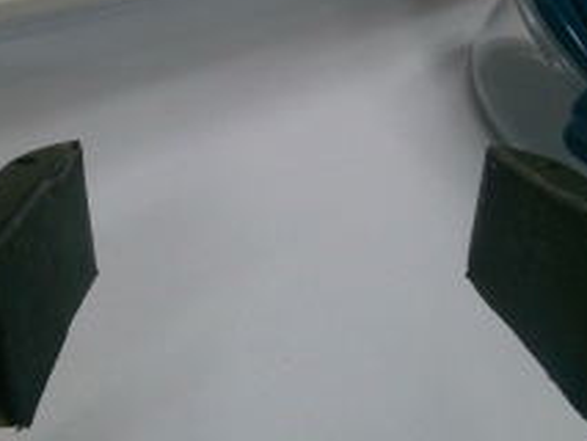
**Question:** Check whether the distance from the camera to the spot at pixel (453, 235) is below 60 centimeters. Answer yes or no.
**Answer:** yes

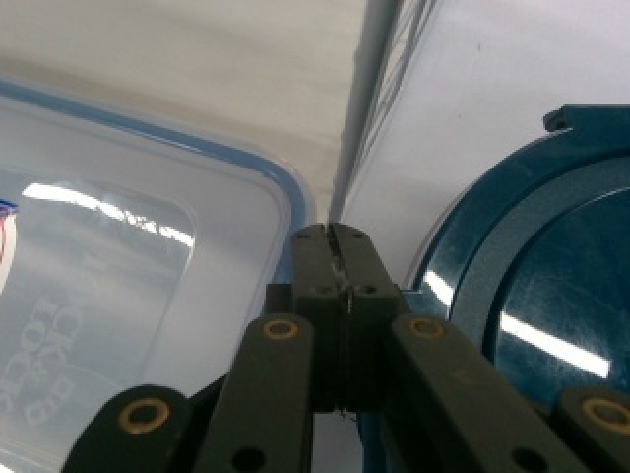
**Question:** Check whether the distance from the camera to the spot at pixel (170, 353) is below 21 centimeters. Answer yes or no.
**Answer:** yes

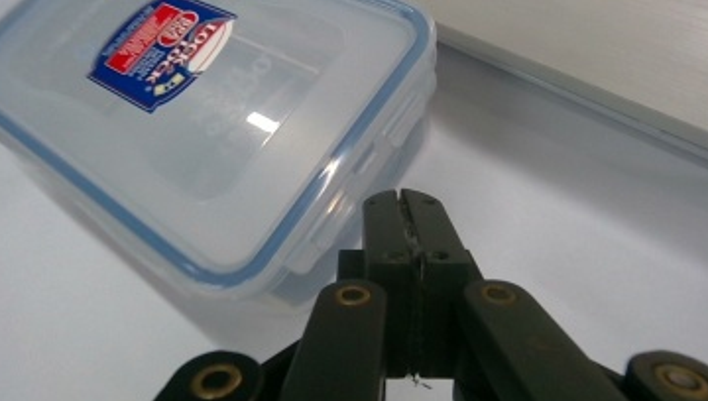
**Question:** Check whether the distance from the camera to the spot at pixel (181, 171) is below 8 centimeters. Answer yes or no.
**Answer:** no

